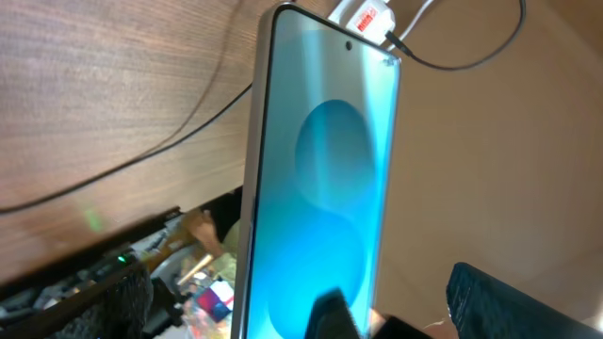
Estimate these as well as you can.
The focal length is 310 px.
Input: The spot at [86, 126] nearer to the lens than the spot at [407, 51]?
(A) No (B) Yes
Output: B
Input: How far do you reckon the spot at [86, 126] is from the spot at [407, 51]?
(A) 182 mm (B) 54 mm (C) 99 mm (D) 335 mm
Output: D
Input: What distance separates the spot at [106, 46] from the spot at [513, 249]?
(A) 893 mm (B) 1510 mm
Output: A
